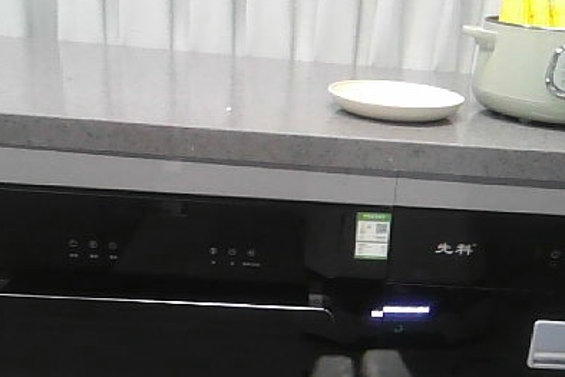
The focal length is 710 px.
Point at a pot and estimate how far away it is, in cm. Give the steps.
Pixel: (535, 73)
Edge pixels: (556, 122), (564, 29)
Size in the image = √((564 − 556)² + (122 − 29)²) = 93 px
Physical size ≈ 12.3 cm
Depth = focal length × physical size / size in the image = 710 × 12.3 / 93 = 93.9 cm
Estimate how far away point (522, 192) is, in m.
0.913
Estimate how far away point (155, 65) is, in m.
1.256
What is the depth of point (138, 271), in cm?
93.0
